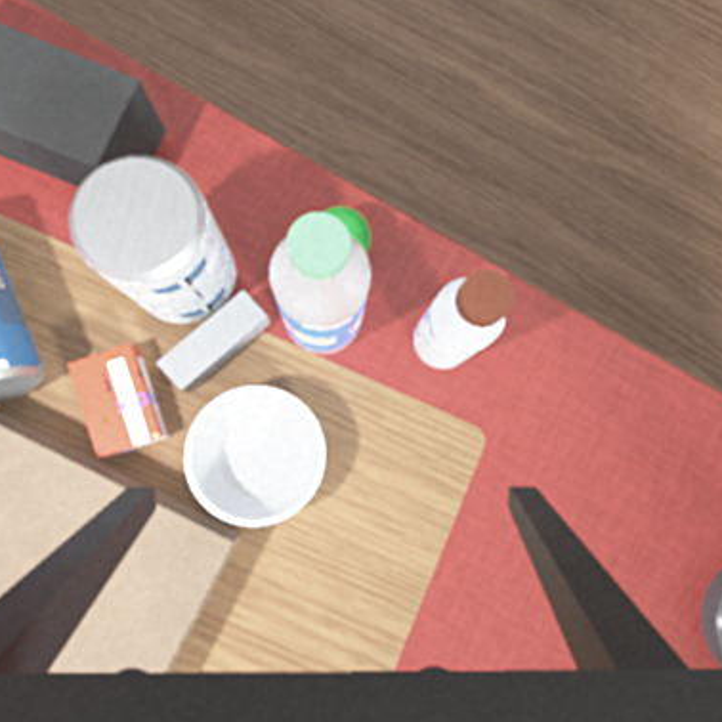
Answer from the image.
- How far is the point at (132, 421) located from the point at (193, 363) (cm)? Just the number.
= 6
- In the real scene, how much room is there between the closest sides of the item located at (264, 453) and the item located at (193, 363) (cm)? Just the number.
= 2
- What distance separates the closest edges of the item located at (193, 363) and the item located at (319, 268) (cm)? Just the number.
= 1
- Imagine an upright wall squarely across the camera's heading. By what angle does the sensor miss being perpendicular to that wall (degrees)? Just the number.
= 9
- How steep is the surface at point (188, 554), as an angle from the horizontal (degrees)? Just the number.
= 0
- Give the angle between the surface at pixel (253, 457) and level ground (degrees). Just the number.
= 0
